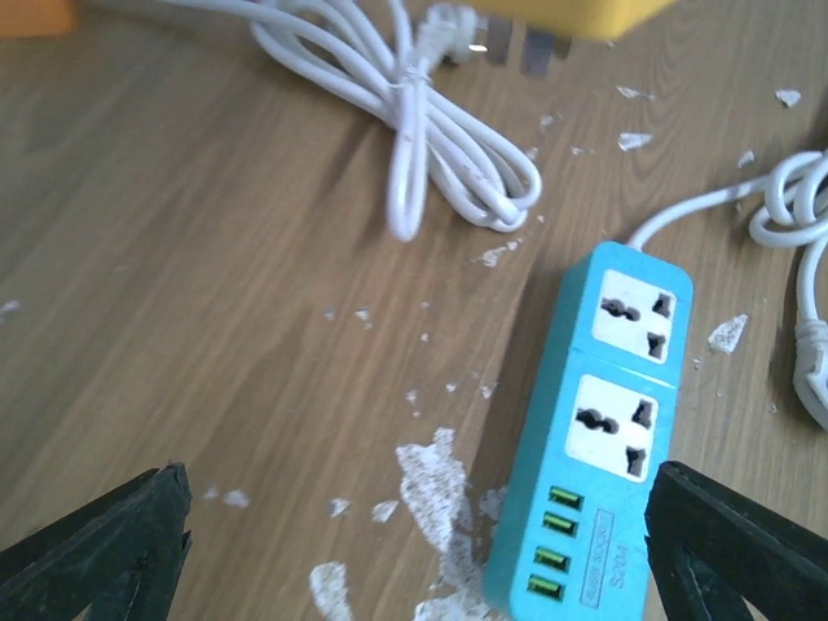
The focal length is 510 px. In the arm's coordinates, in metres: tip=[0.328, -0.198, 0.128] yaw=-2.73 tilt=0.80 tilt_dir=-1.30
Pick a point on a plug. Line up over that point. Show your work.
Plug: pixel (811, 333)
Where the gripper would land: (374, 499)
Offset right in the picture: about 0.212 m
Offset up in the picture: about 0.073 m
Picture right, in the arm's axes = (cos(yaw), sin(yaw)) = (cos(-2.73), sin(-2.73)) = (-0.916, -0.400)
Picture up, in the arm's axes = (-sin(yaw), cos(yaw)) = (0.400, -0.916)
Move = offset right * picture right + offset up * picture up = 0.212 * (-0.916, -0.400) + 0.073 * (0.400, -0.916) = (-0.165, -0.152) m
Target = tip + move = (0.328, -0.198) + (-0.165, -0.152) = (0.163, -0.350) m
Distance to move = sqrt((-0.165)^2 + (-0.152)^2) = 0.224 m
Lined up already (within 0.02 m)? 0.224 >= 0.02, so no
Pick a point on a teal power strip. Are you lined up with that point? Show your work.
Teal power strip: pixel (567, 559)
Where the gripper would land: (374, 499)
Offset right in the picture: about 0.067 m
Offset up in the picture: about -0.021 m
Picture right, in the arm's axes = (cos(yaw), sin(yaw)) = (cos(-2.73), sin(-2.73)) = (-0.916, -0.400)
Picture up, in the arm's axes = (-sin(yaw), cos(yaw)) = (0.400, -0.916)
Move = offset right * picture right + offset up * picture up = 0.067 * (-0.916, -0.400) + (-0.021) * (0.400, -0.916) = (-0.070, -0.008) m
Target = tip + move = (0.328, -0.198) + (-0.070, -0.008) = (0.258, -0.206) m
Distance to move = sqrt((-0.070)^2 + (-0.008)^2) = 0.070 m
Lined up (within 0.02 m)? 0.070 >= 0.02, so no
